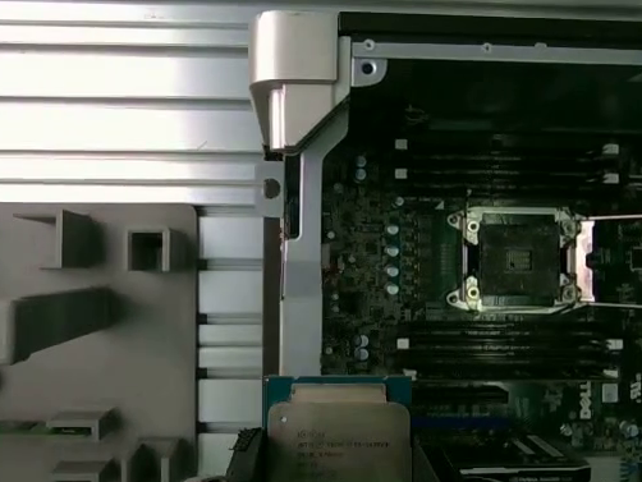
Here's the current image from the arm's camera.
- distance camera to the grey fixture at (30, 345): 23.9 cm.
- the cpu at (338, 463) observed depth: 14.8 cm.
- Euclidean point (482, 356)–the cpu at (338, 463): 23.7 cm.
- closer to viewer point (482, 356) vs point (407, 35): Point (407, 35).
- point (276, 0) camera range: 38.1 cm.
